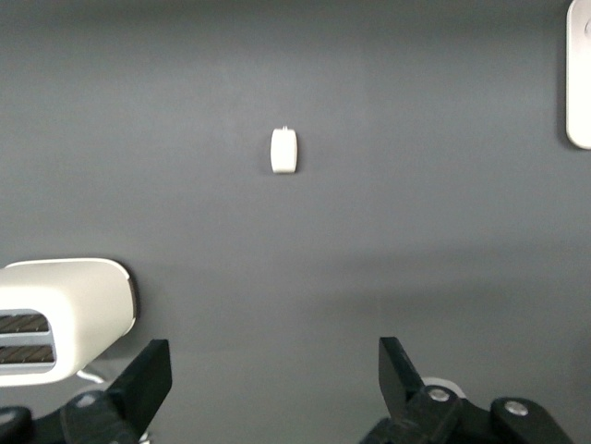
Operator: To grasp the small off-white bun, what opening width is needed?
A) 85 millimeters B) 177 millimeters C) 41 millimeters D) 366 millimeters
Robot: C
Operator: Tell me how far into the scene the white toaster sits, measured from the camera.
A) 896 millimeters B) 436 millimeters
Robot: B
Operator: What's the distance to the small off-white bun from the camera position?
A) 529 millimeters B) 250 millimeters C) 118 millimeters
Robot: A
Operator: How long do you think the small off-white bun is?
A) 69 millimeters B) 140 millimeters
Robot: A
